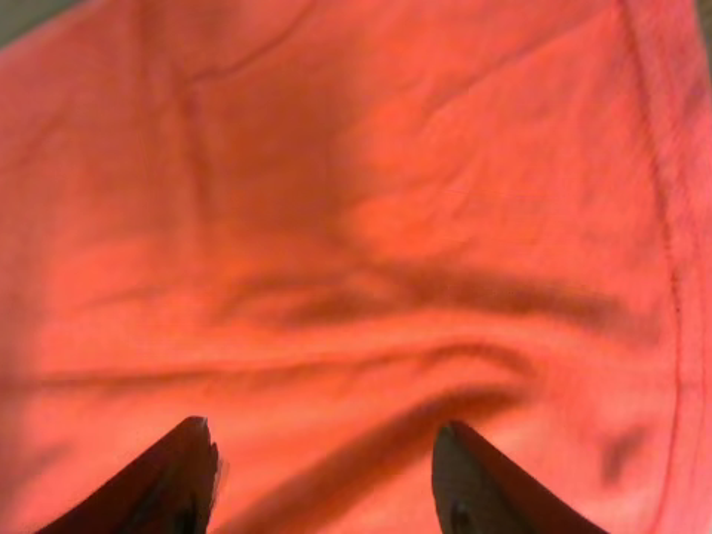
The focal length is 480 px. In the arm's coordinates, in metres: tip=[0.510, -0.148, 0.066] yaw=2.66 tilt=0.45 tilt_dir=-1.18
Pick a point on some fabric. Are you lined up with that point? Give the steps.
Fabric: pixel (324, 223)
Going straight down, the gripper lands at: (397, 340)
Offset right in the picture: about -0.026 m
Offset up in the picture: about 0.038 m
Picture right, in the arm's axes = (cos(yaw), sin(yaw)) = (cos(2.66), sin(2.66)) = (-0.886, 0.463)
Picture up, in the arm's axes = (-sin(yaw), cos(yaw)) = (-0.463, -0.886)
Move = offset right * picture right + offset up * picture up = -0.026 * (-0.886, 0.463) + 0.038 * (-0.463, -0.886) = (0.005, -0.046) m
New position = tip + move = (0.510, -0.148) + (0.005, -0.046) = (0.515, -0.194) m
Length of the move = sqrt(0.005^2 + (-0.046)^2) = 0.046 m
Lined up (within 0.02 m)? 0.046 >= 0.02, so no
